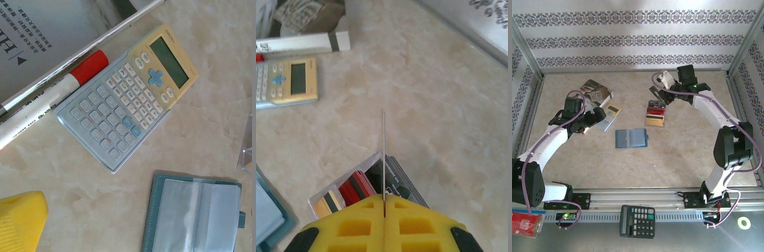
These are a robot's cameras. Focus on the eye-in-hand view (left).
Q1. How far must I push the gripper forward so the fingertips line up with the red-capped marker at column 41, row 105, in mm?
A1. 89 millimeters

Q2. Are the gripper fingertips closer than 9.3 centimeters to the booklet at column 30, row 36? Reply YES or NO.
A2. NO

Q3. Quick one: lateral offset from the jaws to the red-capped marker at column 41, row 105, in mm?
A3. 89 millimeters to the left

